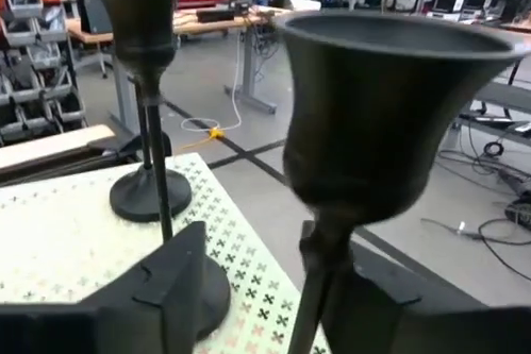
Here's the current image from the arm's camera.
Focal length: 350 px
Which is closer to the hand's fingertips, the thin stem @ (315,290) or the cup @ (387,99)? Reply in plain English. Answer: My pick is the thin stem.
